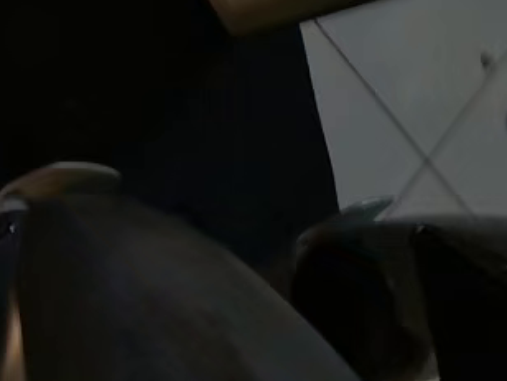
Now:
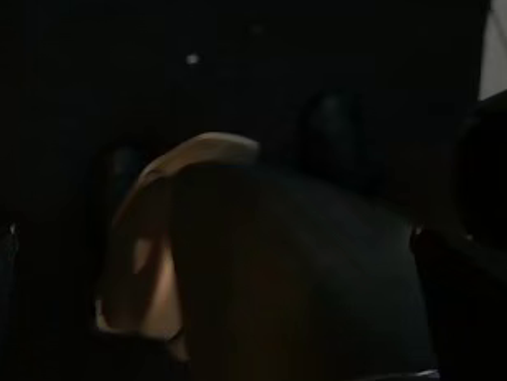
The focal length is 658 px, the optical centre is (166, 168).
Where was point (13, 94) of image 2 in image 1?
out of view
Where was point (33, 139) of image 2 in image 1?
out of view
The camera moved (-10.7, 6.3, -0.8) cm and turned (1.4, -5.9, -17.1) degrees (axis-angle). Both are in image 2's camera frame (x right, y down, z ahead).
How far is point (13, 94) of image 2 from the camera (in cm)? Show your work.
Same point in image 1: out of view, so can't triangulate
Estimated depth: about 57.9 cm
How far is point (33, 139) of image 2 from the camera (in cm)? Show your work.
Same point in image 1: out of view, so can't triangulate
Estimated depth: about 58.6 cm
